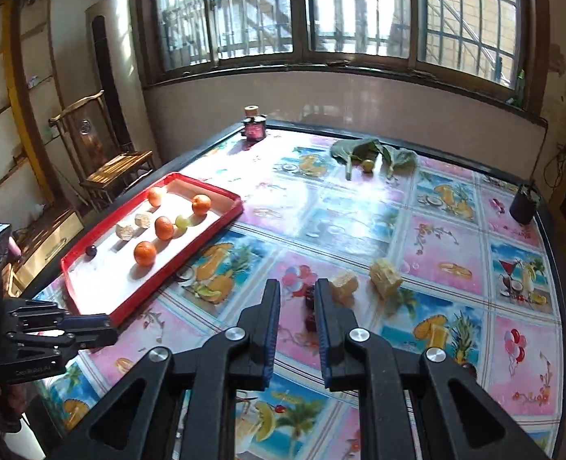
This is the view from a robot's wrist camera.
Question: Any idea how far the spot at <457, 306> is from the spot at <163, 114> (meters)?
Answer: 2.171 meters

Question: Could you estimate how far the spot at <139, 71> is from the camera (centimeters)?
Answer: 150.6 centimeters

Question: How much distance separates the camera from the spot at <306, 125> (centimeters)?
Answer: 67.3 centimeters

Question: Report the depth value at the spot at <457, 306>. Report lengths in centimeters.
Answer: 23.7 centimeters

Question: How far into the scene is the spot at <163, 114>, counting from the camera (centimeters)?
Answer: 172.7 centimeters

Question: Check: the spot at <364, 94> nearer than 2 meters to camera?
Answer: yes

